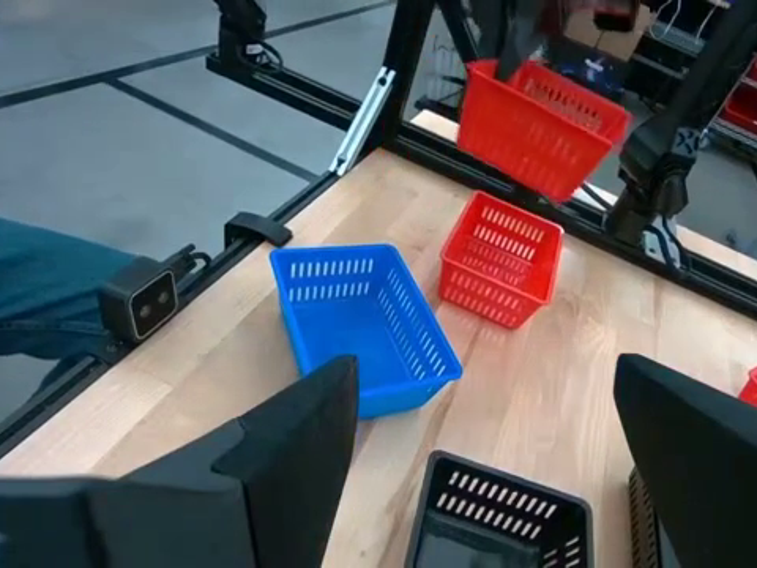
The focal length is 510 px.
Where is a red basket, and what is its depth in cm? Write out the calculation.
Position in the image: (541, 127)
Edges: (467, 92), (599, 159)
Size in pixels = √((599 - 467)² + (159 - 92)²) = 148 px
Physical size ≈ 10.7 cm
Distance = focal length × physical size / size in pixels = 510 × 10.7 / 148 = 36.9 cm
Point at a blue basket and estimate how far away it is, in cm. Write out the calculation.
Position in the image: (357, 310)
Edges: (316, 248), (402, 411)
Size in pixels = √((402 - 316)² + (411 - 248)²) = 184 px
Physical size ≈ 15.3 cm
Distance = focal length × physical size / size in pixels = 510 × 15.3 / 184 = 42.4 cm
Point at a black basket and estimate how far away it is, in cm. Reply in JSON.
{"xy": [495, 521], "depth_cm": 34.5}
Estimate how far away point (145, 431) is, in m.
0.33
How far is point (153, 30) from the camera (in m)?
2.44
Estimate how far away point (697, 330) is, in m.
0.61
